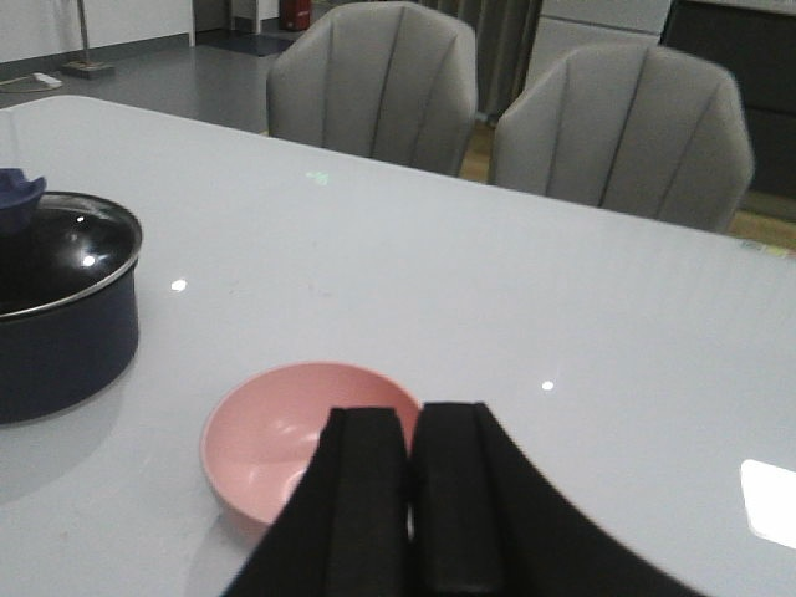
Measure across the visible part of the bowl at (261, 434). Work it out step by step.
True size ≈ 12.6 cm
Opposite edges: (209, 480), (386, 379)
Apparent size = √((386 − 209)² + (480 − 379)²) = 204 px
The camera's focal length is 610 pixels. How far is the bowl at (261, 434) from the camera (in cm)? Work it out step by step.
Depth = focal length × true size / apparent size = 610 × 12.6 / 204 = 37.7 cm
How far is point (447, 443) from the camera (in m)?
0.101
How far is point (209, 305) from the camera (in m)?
0.566
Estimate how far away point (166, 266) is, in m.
0.617
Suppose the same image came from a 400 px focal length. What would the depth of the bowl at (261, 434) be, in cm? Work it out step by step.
Depth = focal length × true size / apparent size = 400 × 12.6 / 204 = 24.7 cm
